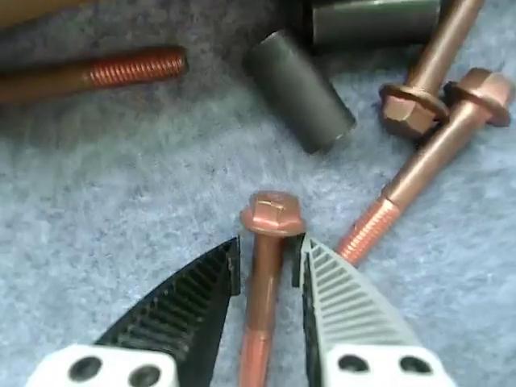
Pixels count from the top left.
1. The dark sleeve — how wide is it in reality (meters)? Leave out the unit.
0.016
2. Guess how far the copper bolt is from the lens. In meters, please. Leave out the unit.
0.110
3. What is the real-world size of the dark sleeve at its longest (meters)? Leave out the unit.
0.031
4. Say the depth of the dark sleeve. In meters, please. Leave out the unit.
0.091
